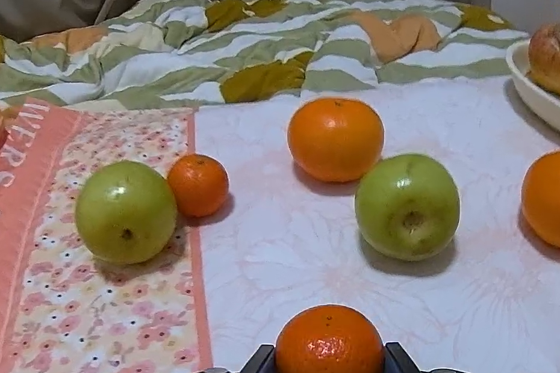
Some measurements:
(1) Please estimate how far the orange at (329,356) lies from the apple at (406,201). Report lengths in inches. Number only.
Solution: 3.7
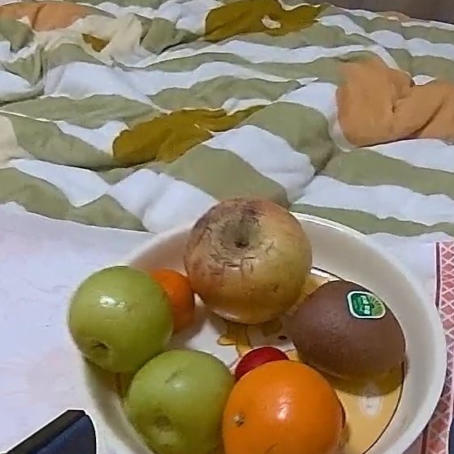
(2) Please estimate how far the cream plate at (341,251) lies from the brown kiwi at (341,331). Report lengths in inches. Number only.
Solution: 3.2
